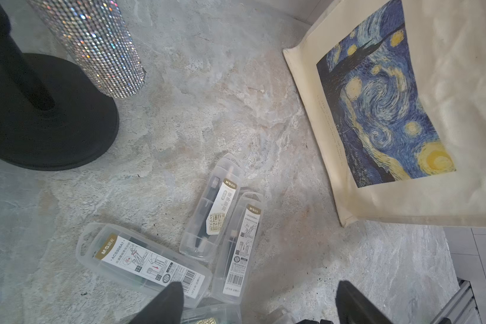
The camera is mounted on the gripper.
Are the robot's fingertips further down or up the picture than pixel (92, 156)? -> Down
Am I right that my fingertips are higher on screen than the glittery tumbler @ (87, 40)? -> No
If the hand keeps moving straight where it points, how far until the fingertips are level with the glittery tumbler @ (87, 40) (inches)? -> 2.9 inches
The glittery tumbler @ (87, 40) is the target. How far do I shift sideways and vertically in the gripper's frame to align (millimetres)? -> Left 101 millimetres, then up 101 millimetres
